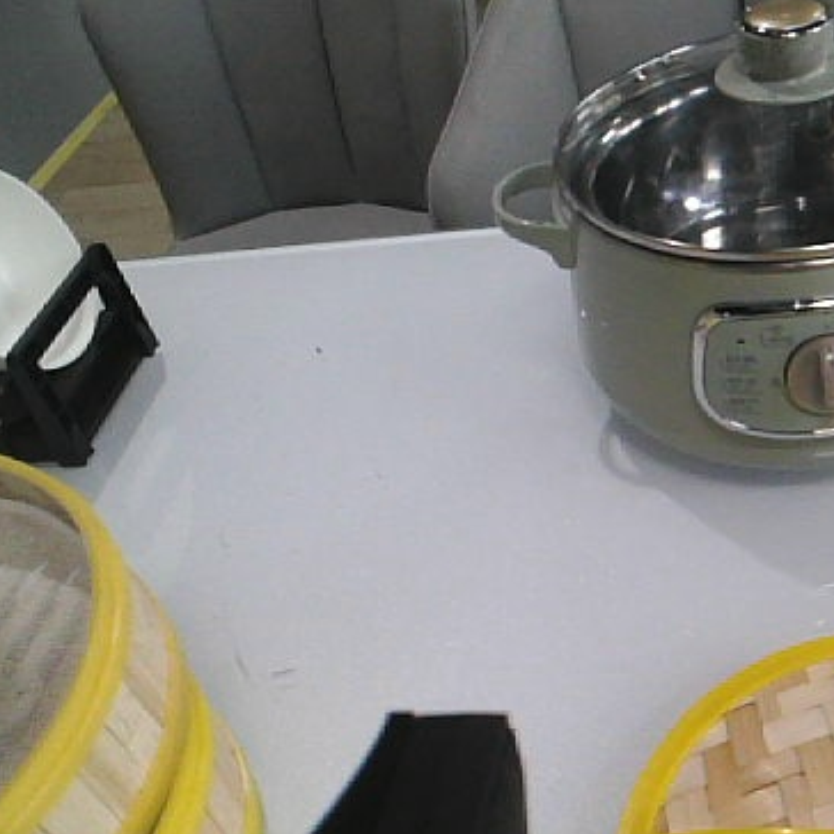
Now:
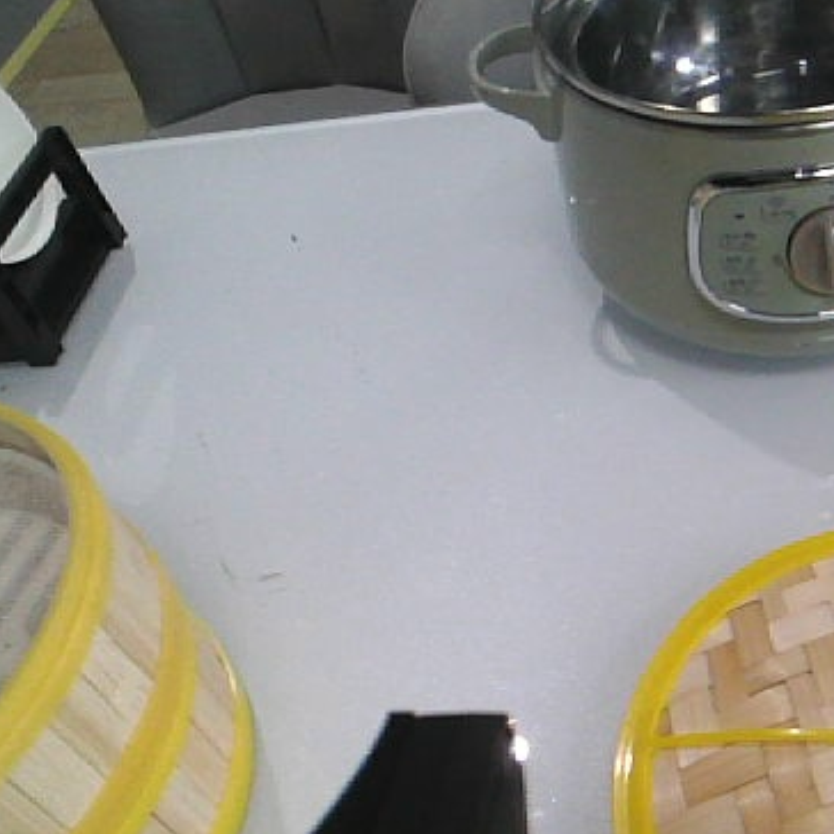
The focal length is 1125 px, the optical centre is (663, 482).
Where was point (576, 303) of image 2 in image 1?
[584, 416]
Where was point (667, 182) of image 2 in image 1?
[673, 309]
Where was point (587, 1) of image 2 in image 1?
[603, 143]
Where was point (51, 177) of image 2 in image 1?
[92, 290]
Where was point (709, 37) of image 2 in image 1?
[714, 175]
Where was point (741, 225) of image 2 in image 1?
[742, 350]
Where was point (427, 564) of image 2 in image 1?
[435, 663]
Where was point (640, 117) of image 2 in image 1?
[650, 251]
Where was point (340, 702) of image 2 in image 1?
hidden
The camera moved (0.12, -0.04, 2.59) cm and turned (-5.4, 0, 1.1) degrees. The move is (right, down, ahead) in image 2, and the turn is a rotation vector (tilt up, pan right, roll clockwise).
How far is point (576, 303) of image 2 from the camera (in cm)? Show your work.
In image 1: (584, 416)
Lens distortion: small
Corrected for the turn = (584, 416) rotated by (5.4, 0, -1.1) degrees = (581, 310)
Parallax in y = 310 − 303 = 7 px, too small to triangulate
Depth by eye ≈ 61.2 cm
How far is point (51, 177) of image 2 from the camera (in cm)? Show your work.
In image 1: (92, 290)
Lens distortion: small
Corrected for the turn = (92, 290) rotated by (5.4, 0, -1.1) degrees = (76, 190)
Parallax in x = 76 − 51 = 25 px
Pixels from centre = 76 − 663 = -587 px
Depth = (focal length × move right − pixels from centre × move ahead) ÷ parallax = (1125 × 0.12 − (-587) × 2.59) ÷ 25 = (135 − (-1520.33)) ÷ 25 = 1655.33 ÷ 25 = 66.2 cm
